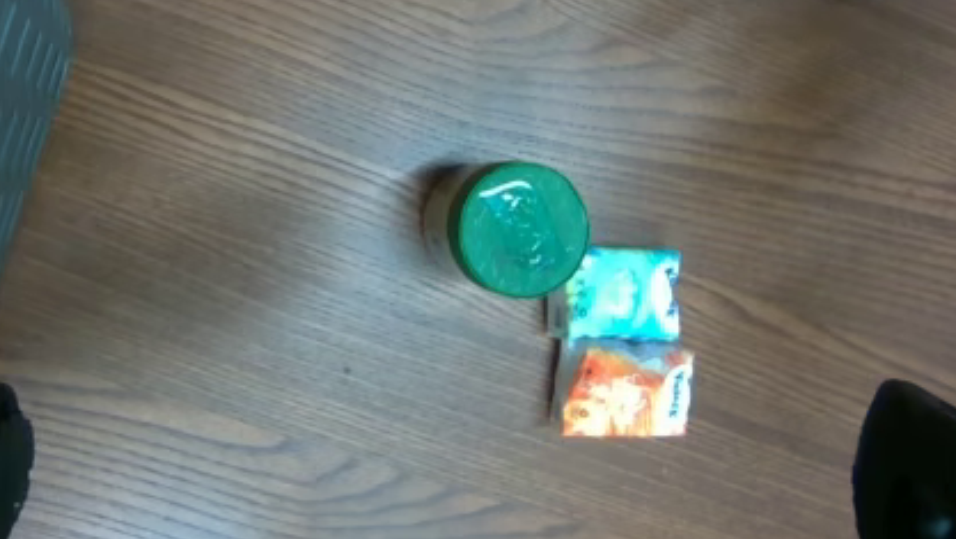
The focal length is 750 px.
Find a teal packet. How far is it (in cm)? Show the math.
Location: (615, 301)
Edge pixels: (612, 334), (614, 247)
Size in the image = √((614 − 612)² + (334 − 247)²) = 87 px
True size ≈ 4.8 cm
Distance = focal length × true size ÷ size in the image = 750 × 4.8 ÷ 87 = 41.4 cm
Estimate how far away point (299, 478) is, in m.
0.417
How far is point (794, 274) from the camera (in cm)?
46.8
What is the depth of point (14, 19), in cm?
25.9
